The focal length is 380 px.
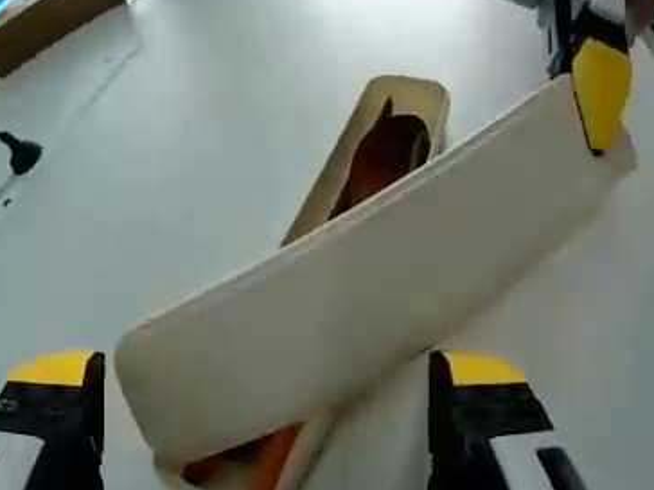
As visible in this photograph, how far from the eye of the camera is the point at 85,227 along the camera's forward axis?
22.1cm

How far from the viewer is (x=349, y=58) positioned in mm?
274

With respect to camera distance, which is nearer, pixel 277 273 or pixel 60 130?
pixel 277 273

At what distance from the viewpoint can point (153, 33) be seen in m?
0.381

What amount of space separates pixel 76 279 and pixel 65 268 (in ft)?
0.051

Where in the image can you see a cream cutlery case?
[388, 130]

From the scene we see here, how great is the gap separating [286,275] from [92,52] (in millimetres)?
489

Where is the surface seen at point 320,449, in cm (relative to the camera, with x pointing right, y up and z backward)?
(0.0, -8.0, -13.3)

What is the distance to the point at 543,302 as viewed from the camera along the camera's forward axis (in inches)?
6.08

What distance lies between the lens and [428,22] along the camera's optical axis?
290 mm

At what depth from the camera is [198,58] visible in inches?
12.44

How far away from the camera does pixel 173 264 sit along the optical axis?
195mm

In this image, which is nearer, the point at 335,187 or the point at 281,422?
the point at 281,422

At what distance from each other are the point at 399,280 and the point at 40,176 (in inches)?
12.30

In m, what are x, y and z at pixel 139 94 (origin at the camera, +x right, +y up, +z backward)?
(-0.173, 0.136, -0.301)

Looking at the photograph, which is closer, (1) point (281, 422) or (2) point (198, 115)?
(1) point (281, 422)

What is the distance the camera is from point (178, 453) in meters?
0.120

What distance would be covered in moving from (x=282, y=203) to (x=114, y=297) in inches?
4.33

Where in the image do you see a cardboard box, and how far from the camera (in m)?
(53, 38), 0.479 m

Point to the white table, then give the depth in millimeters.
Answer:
(169,178), 232 millimeters
